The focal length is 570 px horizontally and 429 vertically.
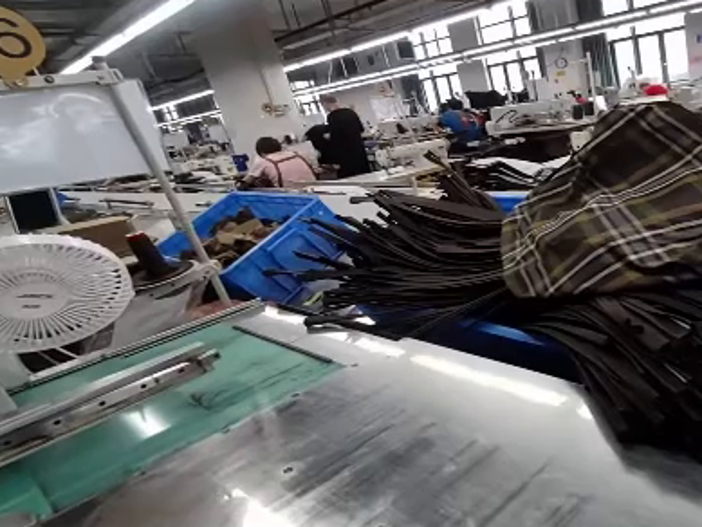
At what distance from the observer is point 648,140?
0.682 metres

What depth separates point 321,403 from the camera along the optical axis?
25.01 inches

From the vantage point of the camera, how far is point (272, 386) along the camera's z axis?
71.0 centimetres

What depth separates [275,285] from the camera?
57.64 inches

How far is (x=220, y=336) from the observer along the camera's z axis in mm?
914

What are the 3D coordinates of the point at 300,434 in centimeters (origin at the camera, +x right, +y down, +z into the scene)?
(-4.2, 21.1, 58.2)

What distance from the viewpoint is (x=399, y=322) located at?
2.886 ft

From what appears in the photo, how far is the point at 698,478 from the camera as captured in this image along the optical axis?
399 millimetres

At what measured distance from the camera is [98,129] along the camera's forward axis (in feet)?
3.363

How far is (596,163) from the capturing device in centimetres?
71.4
